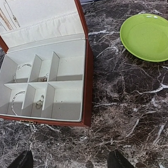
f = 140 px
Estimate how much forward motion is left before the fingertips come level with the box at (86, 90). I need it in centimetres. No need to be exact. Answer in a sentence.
Ignoring sideways offset, the box at (86, 90) is ahead of the fingertips along the tool axis by 16 cm.

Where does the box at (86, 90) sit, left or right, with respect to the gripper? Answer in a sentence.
The side of the gripper that the box at (86, 90) is on is the right.

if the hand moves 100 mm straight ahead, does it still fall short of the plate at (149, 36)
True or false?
true

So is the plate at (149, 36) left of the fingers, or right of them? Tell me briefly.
Measured against the claw, the plate at (149, 36) lies right.

